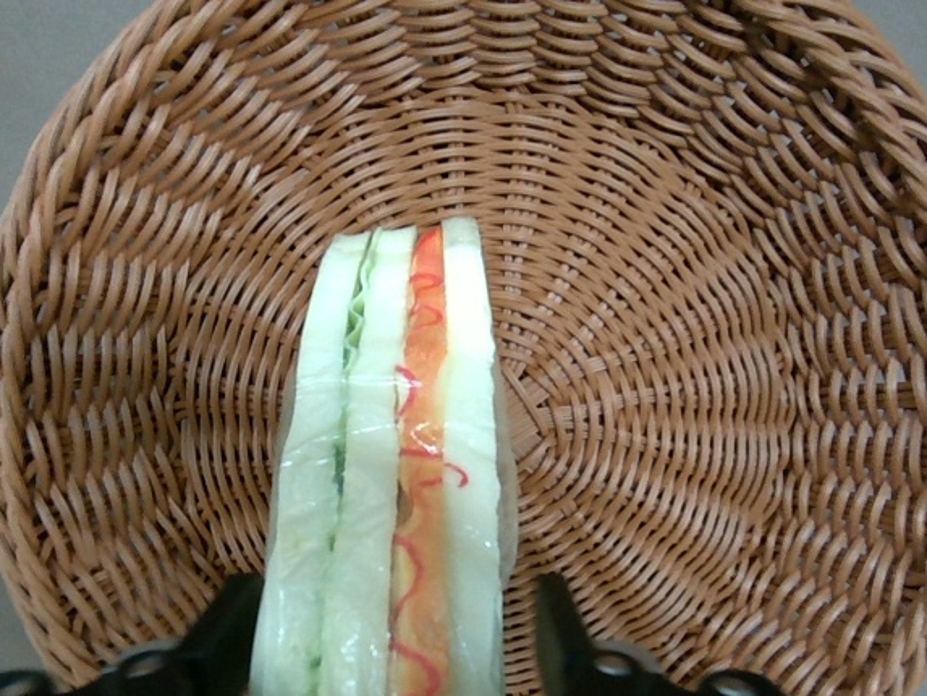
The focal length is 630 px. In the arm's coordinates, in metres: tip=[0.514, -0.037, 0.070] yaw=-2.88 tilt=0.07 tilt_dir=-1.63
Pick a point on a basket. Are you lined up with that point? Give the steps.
Basket: at (738, 322)
Going straight down, the gripper lands at: (402, 597)
Error right in the image ≈ 0.114 m
Error up in the image ≈ 0.071 m
Image right, in the arm's axes = (cos(yaw), sin(yaw)) = (cos(-2.88), sin(-2.88)) = (-0.966, -0.259)
Image up, in the arm's axes = (-sin(yaw), cos(yaw)) = (0.259, -0.966)
Move = error right · image right + error up · image up = 0.114 · (-0.966, -0.259) + 0.071 · (0.259, -0.966) = (-0.092, -0.098) m
Target = tip + move = (0.514, -0.037) + (-0.092, -0.098) = (0.422, -0.135) m
Distance to move = √((-0.092)² + (-0.098)²) = 0.134 m
Lined up (within 0.02 m)? 0.134 ≥ 0.02, so no
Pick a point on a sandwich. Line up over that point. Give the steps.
Sandwich: at (387, 520)
Going straight down, the gripper lands at: (402, 597)
Error right in the image ≈ -0.001 m
Error up in the image ≈ 0.029 m
Image right, in the arm's axes = (cos(yaw), sin(yaw)) = (cos(-2.88), sin(-2.88)) = (-0.966, -0.259)
Image up, in the arm's axes = (-sin(yaw), cos(yaw)) = (0.259, -0.966)
Move = error right · image right + error up · image up = -0.001 · (-0.966, -0.259) + 0.029 · (0.259, -0.966) = (0.008, -0.028) m
Target = tip + move = (0.514, -0.037) + (0.008, -0.028) = (0.522, -0.065) m
Distance to move = √(0.008² + (-0.028)²) = 0.029 m
Lined up to begin with (within 0.02 m)? 0.029 ≥ 0.02, so no
